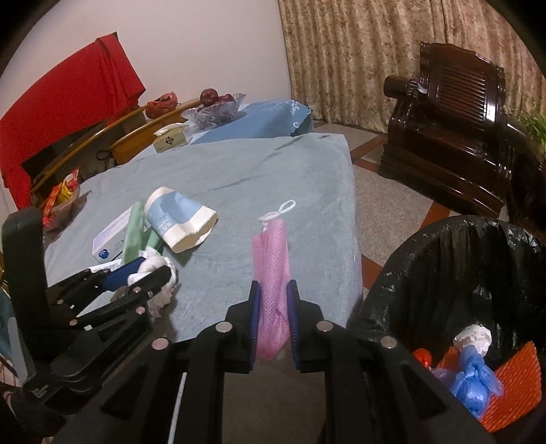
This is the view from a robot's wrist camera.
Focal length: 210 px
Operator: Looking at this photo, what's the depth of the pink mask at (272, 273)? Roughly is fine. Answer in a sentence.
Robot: Relative to the camera, the pink mask at (272, 273) sits at a depth of 0.14 metres.
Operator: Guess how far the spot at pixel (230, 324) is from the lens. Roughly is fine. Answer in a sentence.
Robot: As far as I can tell, the spot at pixel (230, 324) is 0.08 metres from the camera.
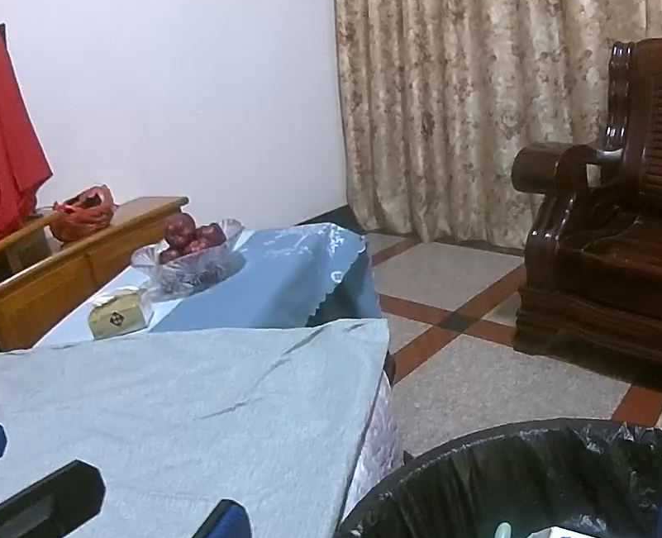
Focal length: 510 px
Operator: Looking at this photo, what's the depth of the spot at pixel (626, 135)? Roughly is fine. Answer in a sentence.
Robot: Relative to the camera, the spot at pixel (626, 135) sits at a depth of 1.55 metres.
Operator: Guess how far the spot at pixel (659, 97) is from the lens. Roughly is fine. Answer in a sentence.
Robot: As far as I can tell, the spot at pixel (659, 97) is 1.46 metres from the camera.
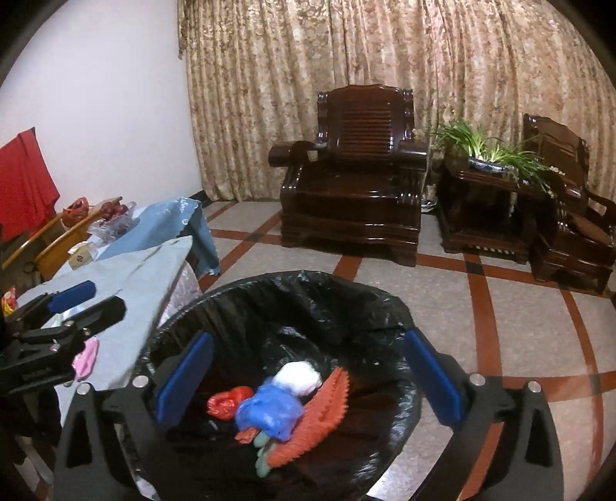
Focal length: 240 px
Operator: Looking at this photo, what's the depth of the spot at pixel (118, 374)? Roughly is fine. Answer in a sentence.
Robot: Relative to the camera, the spot at pixel (118, 374) sits at a depth of 0.23 metres.
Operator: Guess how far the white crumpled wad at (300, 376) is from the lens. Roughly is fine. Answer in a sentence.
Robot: As far as I can tell, the white crumpled wad at (300, 376) is 0.29 metres from the camera.
